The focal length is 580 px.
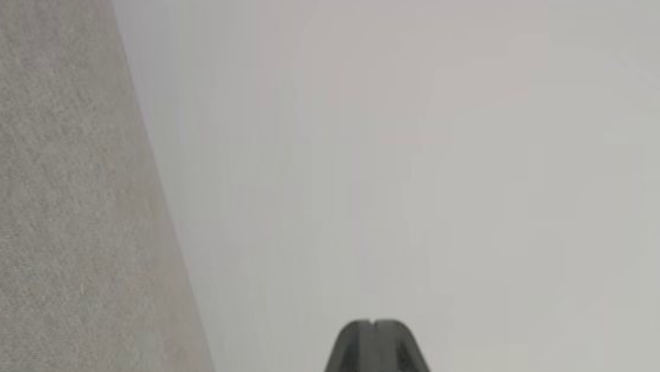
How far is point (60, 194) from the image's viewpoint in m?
0.24

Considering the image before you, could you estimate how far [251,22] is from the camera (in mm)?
508

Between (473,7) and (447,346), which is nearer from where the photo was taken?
(473,7)

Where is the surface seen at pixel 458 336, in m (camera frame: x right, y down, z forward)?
(0.146, 0.173, 0.637)

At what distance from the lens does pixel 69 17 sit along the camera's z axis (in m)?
0.26

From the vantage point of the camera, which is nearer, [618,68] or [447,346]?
[618,68]

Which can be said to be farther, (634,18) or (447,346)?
(447,346)

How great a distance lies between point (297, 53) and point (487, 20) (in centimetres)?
16.4

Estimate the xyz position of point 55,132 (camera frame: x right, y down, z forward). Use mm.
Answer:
(-112, -22, 242)

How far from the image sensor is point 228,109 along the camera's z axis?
546 millimetres

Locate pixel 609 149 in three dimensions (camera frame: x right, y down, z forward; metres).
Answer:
(0.250, -0.034, 0.502)

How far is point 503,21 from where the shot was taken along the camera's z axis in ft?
1.55

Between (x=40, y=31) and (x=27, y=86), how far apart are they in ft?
0.09

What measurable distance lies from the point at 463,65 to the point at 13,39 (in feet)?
1.18

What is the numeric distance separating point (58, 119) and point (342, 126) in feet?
1.05

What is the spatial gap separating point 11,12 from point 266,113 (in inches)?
12.87

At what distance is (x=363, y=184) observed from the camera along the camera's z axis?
564 millimetres

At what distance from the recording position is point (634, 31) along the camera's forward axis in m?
0.45

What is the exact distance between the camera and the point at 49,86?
9.51 inches

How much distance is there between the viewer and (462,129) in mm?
521

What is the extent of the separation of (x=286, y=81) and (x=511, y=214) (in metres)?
0.25
